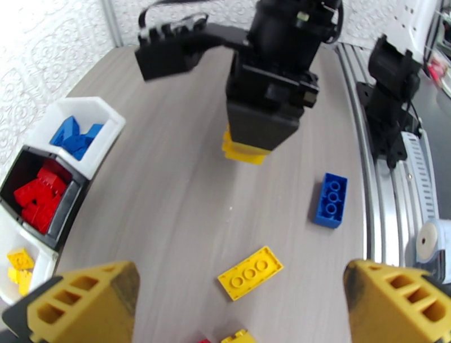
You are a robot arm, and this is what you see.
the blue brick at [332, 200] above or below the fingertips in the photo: above
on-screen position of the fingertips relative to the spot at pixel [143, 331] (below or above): above
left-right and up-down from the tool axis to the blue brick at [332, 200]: right 11.6 centimetres; down 7.9 centimetres
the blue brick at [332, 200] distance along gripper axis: 16.1 centimetres
